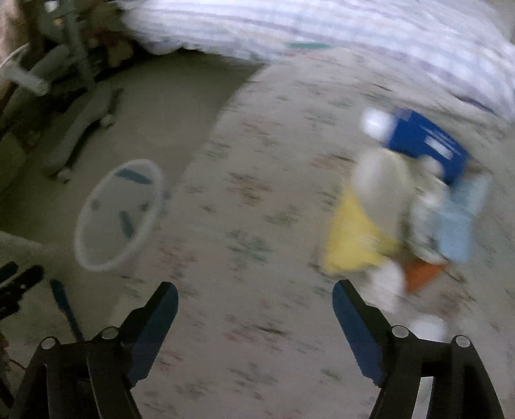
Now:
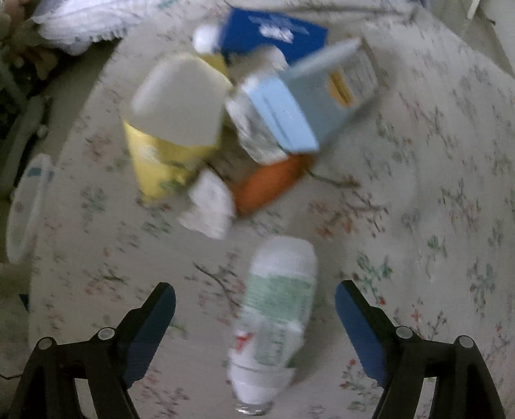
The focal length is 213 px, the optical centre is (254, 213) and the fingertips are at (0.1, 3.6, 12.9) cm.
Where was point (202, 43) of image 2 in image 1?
[377, 129]
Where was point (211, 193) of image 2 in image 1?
[392, 279]
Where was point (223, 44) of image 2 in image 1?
[394, 140]
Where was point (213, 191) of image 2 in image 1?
[392, 276]
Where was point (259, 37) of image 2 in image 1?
[428, 148]
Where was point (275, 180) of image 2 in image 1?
[428, 274]
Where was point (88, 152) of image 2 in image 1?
[236, 190]
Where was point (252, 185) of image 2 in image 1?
[415, 276]
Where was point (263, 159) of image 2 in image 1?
[428, 259]
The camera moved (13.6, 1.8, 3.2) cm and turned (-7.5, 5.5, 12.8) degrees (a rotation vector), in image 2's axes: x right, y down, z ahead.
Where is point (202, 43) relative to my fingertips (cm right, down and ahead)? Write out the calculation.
In image 1: (377, 129)
Lens distortion: too large to triangulate
Depth by eye ≈ 15.2 cm
Right of the camera ≈ -5.0 cm
Down from the camera ≈ -16.3 cm
Offset = (right, down, depth) - fingertips = (-5.0, -16.3, 15.2) - (0.1, 3.6, 12.9) = (-5.1, -19.9, 2.3) cm
Is that point where the fingertips would close? no
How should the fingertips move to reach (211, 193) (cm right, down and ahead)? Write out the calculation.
In image 1: (392, 279)
Lens distortion: too large to triangulate
Depth by eye ≈ 13.8 cm
Right of the camera = (x - centre x) · depth / focal length = (211 - 254) · 13.8 / 213 = -2.8 cm
Down from the camera = (y - centre y) · depth / focal length = (193 - 213) · 13.8 / 213 = -1.3 cm
Offset = (right, down, depth) - fingertips = (-2.8, -1.3, 13.8) - (0.1, 3.6, 12.9) = (-2.9, -4.9, 0.9) cm
Is that point where the fingertips would close? no
